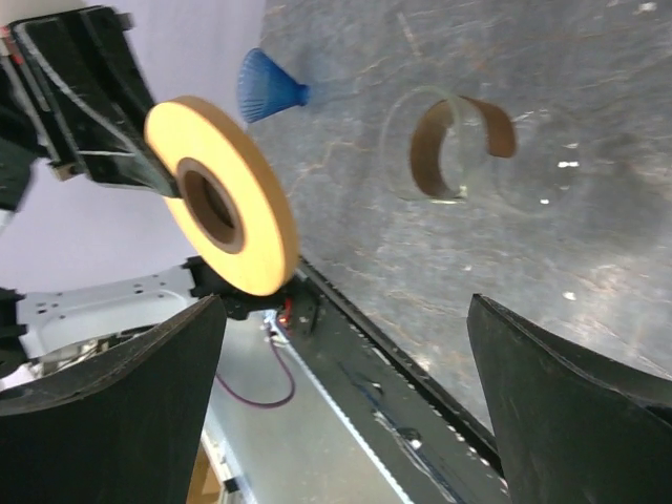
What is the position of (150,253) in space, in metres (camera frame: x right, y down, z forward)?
(-0.367, 0.003, 0.909)

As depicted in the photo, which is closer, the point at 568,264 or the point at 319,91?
the point at 568,264

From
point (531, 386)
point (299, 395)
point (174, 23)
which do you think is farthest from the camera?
point (174, 23)

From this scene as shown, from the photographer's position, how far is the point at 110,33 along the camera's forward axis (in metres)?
0.283

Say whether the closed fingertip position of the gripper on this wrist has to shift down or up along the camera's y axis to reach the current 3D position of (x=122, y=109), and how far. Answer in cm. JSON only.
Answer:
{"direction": "up", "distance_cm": 10.5}

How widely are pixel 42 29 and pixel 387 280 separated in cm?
37.6

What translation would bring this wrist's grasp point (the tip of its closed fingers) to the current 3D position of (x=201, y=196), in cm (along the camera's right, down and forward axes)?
(-8.1, -5.0, 11.4)

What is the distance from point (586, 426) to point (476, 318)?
0.216 ft

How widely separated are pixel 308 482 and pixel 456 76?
0.588 m

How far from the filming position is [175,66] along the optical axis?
30.49 inches

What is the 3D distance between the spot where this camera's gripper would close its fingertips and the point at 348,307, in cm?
43.6

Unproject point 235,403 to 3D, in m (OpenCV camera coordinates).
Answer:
(-0.196, 0.297, 0.891)

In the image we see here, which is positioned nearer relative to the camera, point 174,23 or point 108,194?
point 174,23

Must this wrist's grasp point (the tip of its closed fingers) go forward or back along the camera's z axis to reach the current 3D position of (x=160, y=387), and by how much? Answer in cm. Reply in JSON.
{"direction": "back", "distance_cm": 4.9}

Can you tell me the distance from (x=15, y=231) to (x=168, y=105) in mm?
708

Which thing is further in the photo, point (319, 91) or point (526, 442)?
point (319, 91)

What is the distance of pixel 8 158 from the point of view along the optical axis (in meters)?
0.355

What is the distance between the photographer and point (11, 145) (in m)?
0.347

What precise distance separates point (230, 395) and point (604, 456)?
92.2 centimetres

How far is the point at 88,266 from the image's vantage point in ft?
2.810

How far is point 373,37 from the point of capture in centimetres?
52.0

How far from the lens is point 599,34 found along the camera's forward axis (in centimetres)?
31.6

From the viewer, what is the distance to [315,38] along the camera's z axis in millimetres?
620

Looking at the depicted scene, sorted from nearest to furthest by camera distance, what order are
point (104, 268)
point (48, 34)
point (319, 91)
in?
1. point (48, 34)
2. point (319, 91)
3. point (104, 268)

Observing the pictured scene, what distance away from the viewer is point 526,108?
365 millimetres

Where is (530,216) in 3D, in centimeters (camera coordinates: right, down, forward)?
(16.0, -2.9, 36.6)

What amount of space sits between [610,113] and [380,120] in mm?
254
